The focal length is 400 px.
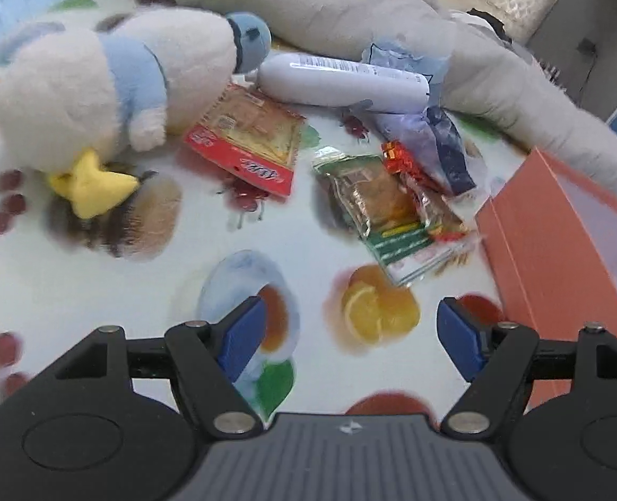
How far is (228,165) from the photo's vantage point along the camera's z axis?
32.0 cm

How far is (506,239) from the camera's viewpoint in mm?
389

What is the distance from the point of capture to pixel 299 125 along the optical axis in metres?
0.425

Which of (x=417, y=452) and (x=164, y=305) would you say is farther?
(x=164, y=305)

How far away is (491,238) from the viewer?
416 millimetres

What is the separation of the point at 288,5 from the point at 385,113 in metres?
0.233

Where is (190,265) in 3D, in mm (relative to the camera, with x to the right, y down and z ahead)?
(-81, 11, 265)

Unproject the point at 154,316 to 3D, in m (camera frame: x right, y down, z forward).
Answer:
(-0.095, 0.041, 0.230)

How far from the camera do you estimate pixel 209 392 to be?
7.3 centimetres

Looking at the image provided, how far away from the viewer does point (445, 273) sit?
0.362 m

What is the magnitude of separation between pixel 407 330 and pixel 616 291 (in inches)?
6.74

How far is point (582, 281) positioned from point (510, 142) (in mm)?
511

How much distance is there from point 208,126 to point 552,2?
2.021 meters

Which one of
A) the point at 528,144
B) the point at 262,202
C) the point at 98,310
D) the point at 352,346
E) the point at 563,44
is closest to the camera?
the point at 98,310

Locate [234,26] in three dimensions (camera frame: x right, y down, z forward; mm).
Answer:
(-72, -199, 313)

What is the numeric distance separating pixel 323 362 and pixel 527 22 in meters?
2.035

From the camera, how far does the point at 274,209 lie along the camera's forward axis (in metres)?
0.328

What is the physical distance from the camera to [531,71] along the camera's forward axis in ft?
2.241

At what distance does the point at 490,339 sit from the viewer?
9.8cm

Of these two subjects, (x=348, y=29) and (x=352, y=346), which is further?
(x=348, y=29)

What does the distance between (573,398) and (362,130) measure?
0.453 m

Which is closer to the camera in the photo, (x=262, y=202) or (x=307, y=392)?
(x=307, y=392)

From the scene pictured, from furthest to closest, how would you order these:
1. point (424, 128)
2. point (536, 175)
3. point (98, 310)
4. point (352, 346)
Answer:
point (424, 128), point (536, 175), point (352, 346), point (98, 310)
